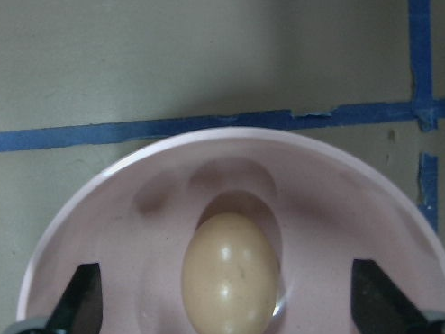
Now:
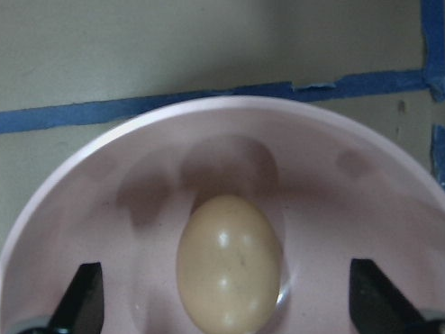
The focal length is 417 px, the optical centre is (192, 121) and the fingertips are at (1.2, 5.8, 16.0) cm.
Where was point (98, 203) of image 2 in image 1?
[112, 219]
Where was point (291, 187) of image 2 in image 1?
[289, 207]
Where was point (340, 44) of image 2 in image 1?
[336, 77]
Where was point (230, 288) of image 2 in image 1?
[230, 299]
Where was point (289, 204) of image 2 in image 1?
[287, 223]
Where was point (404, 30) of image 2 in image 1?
[394, 65]
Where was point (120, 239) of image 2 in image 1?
[130, 251]
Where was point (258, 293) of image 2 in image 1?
[256, 304]
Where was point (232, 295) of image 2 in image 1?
[232, 305]
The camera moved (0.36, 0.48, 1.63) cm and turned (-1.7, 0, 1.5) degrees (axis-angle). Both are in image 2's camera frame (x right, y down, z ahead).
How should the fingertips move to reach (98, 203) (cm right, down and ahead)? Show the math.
In image 1: (112, 219)
Lens distortion: small
With the camera's turn undone = (112, 219) rotated by (1.7, 0, -1.5) degrees = (115, 208)
Parallax in x = 115 - 98 = 17 px
Pixels from centre = 115 - 192 = -77 px
Depth = (focal length · move right - pixels from centre · move ahead) / parallax = (417 · 0.36 - (-77) · 1.63) / 17 = (150.12 - (-125.51)) / 17 = 275.63 / 17 = 16.2 cm
Right of the camera = (x - centre x) · depth / focal length = (98 - 192) · 16.2 / 417 = -3.7 cm
Down from the camera = (y - centre y) · depth / focal length = (203 - 121) · 16.2 / 417 = 3.2 cm
Offset = (right, down, depth) - fingertips = (-3.7, 3.2, 16.2) - (1.2, 5.8, 16.0) = (-4.9, -2.6, 0.2) cm
If I closed now, would that point be between the fingertips? no
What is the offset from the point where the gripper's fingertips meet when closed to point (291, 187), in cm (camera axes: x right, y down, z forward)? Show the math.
In image 1: (289, 207)
Lens distortion: small
With the camera's turn undone = (289, 207) rotated by (1.7, 0, -1.5) degrees = (291, 192)
Parallax in y = 192 - 187 = 5 px, too small to triangulate
Depth ≈ 17.8 cm
Right of the camera = (x - centre x) · depth / focal length = (291 - 192) · 17.8 / 417 = 4.2 cm
Down from the camera = (y - centre y) · depth / focal length = (187 - 121) · 17.8 / 417 = 2.8 cm
Offset = (right, down, depth) - fingertips = (4.2, 2.8, 17.8) - (1.2, 5.8, 16.0) = (3.0, -3.0, 1.8) cm
If I closed now, would that point be between the fingertips? no
